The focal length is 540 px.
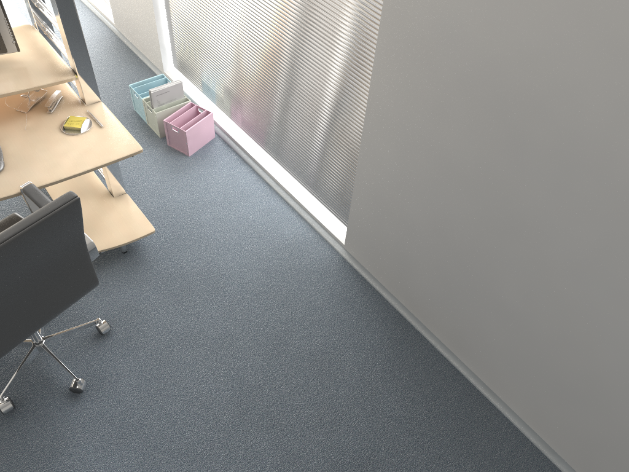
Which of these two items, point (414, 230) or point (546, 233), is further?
point (414, 230)

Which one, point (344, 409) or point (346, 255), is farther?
point (346, 255)

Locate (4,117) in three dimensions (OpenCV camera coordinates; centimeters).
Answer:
(-137, -52, 240)

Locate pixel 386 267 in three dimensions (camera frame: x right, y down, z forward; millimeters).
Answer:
(357, 154, 2697)

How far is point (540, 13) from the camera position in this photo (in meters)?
1.49

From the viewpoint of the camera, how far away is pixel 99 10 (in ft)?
14.6

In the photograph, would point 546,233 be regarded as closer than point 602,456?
Yes

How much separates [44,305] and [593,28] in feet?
6.33

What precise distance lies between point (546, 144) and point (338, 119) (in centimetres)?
113

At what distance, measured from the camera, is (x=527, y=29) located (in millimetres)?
1544

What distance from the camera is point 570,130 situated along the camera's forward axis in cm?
158

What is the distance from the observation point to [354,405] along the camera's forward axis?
2.40 metres

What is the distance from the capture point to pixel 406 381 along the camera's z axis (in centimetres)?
249

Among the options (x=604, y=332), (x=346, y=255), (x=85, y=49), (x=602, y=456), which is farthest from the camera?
(x=346, y=255)

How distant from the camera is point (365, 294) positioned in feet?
9.16

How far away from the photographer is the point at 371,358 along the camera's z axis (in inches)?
101

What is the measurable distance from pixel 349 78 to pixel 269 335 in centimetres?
124

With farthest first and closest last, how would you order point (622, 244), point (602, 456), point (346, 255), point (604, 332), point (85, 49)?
point (346, 255) → point (85, 49) → point (602, 456) → point (604, 332) → point (622, 244)

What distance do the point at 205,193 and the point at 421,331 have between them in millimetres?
1472

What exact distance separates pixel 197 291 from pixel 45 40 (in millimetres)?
1377

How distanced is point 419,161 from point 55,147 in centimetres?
152

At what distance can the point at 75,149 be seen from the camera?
2298 mm

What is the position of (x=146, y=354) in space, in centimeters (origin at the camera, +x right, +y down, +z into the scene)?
(-77, 54, 249)
